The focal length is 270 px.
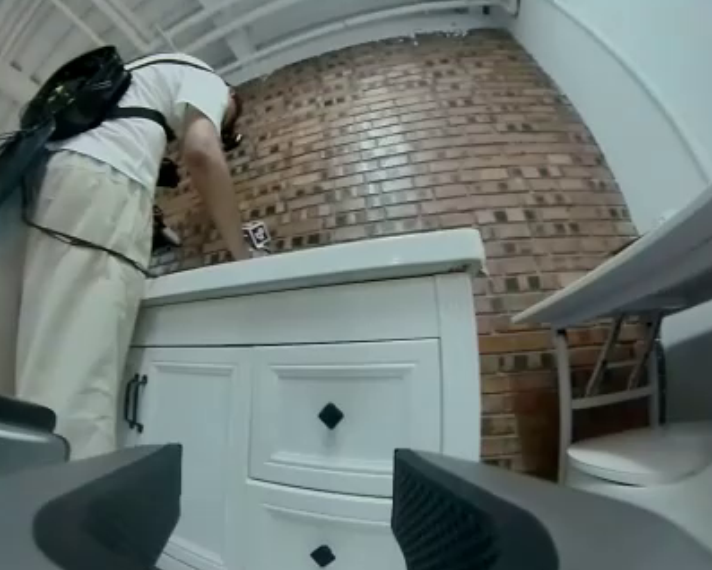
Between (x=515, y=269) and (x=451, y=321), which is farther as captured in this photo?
(x=515, y=269)

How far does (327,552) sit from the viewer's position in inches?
10.94

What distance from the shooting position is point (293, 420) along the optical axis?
37.1 centimetres

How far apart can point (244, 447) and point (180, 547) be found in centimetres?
27.9

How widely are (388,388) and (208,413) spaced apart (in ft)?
1.023

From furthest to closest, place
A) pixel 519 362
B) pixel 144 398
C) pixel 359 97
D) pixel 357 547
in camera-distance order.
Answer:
1. pixel 359 97
2. pixel 519 362
3. pixel 144 398
4. pixel 357 547

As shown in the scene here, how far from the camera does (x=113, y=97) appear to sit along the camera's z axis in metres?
0.405

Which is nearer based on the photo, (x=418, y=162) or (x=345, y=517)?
(x=345, y=517)

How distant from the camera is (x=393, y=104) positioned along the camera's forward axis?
3.765 feet

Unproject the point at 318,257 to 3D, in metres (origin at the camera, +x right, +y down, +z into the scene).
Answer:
(-0.056, -0.043, 0.411)

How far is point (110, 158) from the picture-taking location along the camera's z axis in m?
0.381

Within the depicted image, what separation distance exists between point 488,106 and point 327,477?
1.379 m

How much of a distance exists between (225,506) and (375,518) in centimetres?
25.3

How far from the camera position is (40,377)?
218 mm

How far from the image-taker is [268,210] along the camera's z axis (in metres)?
1.102

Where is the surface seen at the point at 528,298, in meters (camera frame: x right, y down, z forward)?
(0.544, 0.031, 0.834)

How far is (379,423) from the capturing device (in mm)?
353

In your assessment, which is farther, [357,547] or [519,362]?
[519,362]

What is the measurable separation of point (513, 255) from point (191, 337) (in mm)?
958

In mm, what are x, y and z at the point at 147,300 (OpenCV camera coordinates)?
(-434, 23, 460)

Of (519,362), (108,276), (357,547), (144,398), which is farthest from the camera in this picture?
(519,362)

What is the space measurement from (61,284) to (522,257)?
3.854 ft

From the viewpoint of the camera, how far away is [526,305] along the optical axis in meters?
0.830
